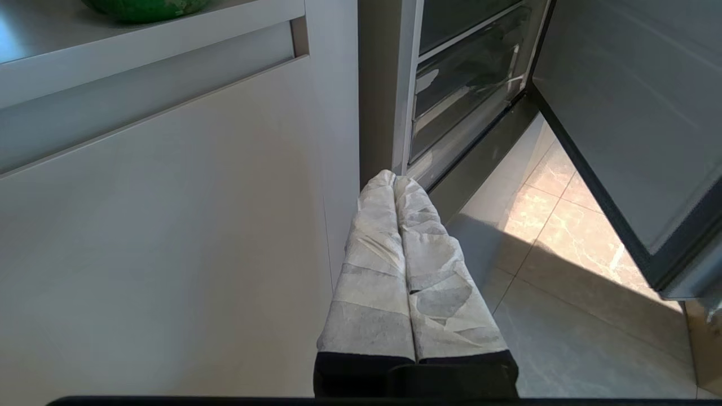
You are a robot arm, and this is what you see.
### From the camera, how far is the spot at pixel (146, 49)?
It's 215 millimetres away.

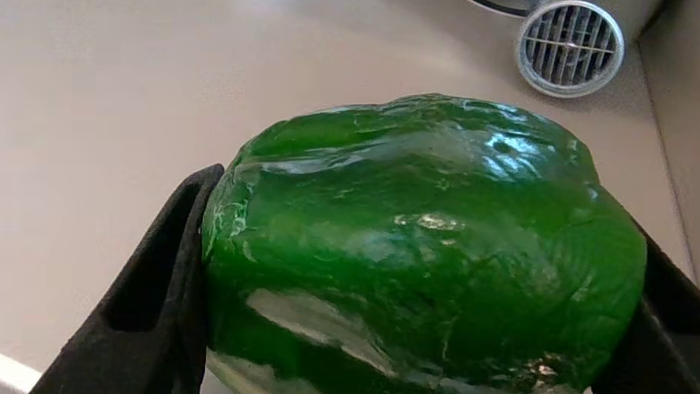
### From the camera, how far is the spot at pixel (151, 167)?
It's 206 millimetres away.

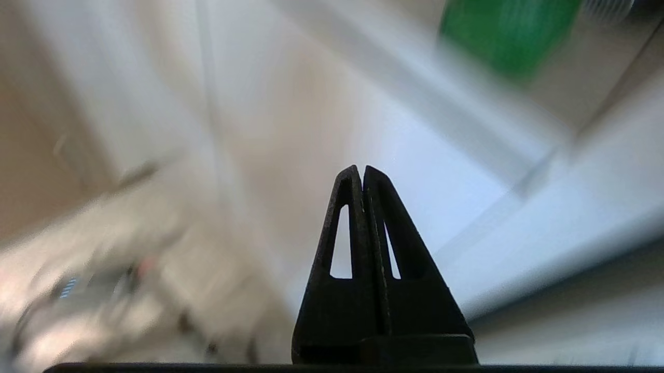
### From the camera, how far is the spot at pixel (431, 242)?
It's 398 millimetres away.

